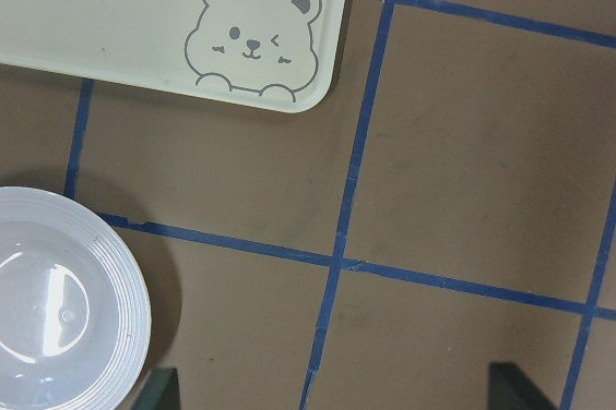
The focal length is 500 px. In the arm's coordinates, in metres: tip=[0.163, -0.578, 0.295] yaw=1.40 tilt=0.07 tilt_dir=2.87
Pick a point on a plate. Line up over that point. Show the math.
Plate: at (46, 303)
Spot straight below the gripper: (305, 252)
Error right in the picture ≈ -0.231 m
Error up in the picture ≈ -0.041 m
Picture right, in the arm's axes = (cos(yaw), sin(yaw)) = (cos(1.40), sin(1.40)) = (0.170, 0.985)
Picture up, in the arm's axes = (-sin(yaw), cos(yaw)) = (-0.985, 0.170)
Move = error right × picture right + error up × picture up = -0.231 × (0.170, 0.985) + (-0.041) × (-0.985, 0.170) = (0.001, -0.235) m
Goal = tip + move = (0.163, -0.578) + (0.001, -0.235) = (0.164, -0.813) m
Distance to move = √(0.001² + (-0.235)²) = 0.235 m
Lined up to begin with (within 0.02 m)? 0.235 ≥ 0.02, so no
